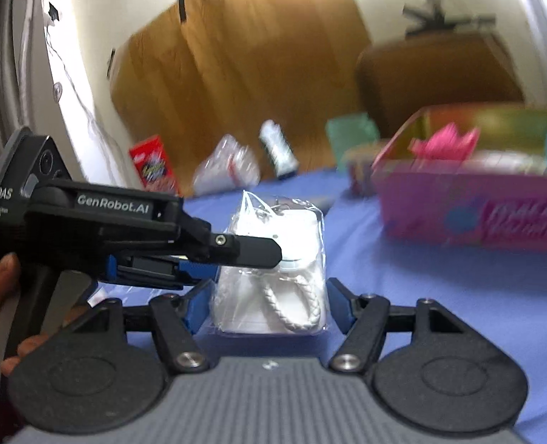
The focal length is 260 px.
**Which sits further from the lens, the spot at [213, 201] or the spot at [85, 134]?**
The more distant is the spot at [85, 134].

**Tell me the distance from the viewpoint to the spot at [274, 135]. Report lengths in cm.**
Maybe 53.9 centimetres.

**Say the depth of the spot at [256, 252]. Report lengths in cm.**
The depth is 12.8 centimetres.

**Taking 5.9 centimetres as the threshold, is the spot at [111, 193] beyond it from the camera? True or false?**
True

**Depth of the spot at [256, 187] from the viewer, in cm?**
It's roughly 56.0 centimetres from the lens.

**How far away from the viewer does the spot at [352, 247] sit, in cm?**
Maybe 27.0 centimetres.

